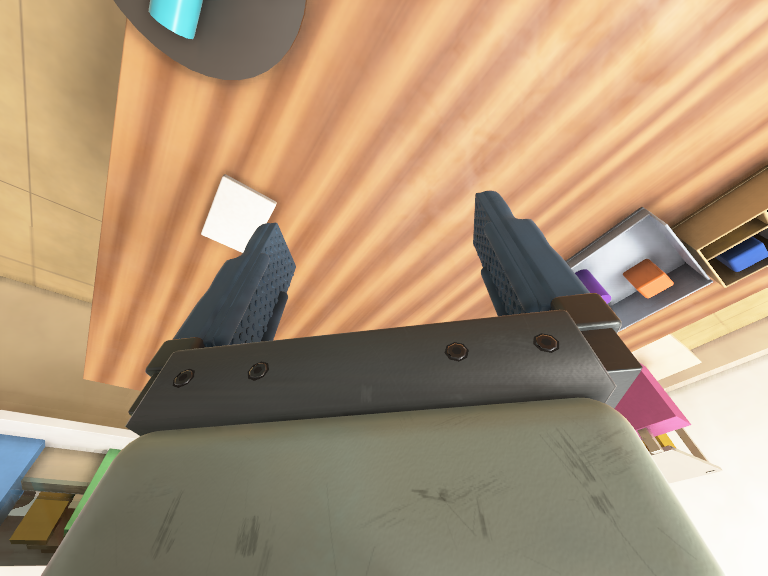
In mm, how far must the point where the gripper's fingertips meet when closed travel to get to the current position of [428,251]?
273

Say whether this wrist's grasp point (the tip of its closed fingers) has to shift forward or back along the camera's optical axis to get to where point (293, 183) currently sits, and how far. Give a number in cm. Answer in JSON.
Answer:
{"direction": "forward", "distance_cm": 18.7}

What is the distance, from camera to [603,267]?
449 mm

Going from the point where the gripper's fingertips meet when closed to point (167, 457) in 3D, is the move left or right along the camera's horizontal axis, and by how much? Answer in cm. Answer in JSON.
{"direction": "left", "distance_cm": 3.6}

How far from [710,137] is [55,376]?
7.078 ft

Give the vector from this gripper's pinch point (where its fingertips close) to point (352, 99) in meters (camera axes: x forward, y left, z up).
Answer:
(0.134, 0.027, 0.152)

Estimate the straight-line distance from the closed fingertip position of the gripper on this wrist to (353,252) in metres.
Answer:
0.262

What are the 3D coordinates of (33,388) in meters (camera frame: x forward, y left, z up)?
(1.269, 1.490, -0.427)

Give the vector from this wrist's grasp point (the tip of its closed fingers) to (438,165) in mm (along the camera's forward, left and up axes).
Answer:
(182, -64, 109)

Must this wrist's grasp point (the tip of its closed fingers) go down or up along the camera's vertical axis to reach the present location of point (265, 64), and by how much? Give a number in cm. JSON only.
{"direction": "up", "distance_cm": 16.0}

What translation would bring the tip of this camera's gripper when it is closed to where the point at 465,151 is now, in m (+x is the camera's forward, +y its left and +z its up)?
(0.173, -0.092, 0.120)

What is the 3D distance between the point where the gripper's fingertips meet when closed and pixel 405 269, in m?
0.287

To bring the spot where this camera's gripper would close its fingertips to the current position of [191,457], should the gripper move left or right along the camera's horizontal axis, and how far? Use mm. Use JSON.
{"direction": "left", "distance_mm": 31}

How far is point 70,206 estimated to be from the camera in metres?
1.217

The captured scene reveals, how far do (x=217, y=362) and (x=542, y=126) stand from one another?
367 mm

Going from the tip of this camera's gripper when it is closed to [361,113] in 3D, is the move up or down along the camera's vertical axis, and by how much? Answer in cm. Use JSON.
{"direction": "up", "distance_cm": 14.4}

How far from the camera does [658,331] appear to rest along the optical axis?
58.2cm

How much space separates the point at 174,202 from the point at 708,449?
3251 mm

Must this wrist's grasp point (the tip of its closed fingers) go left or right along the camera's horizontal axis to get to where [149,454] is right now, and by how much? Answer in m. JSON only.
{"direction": "left", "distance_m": 0.040}

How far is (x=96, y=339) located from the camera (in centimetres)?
50.3
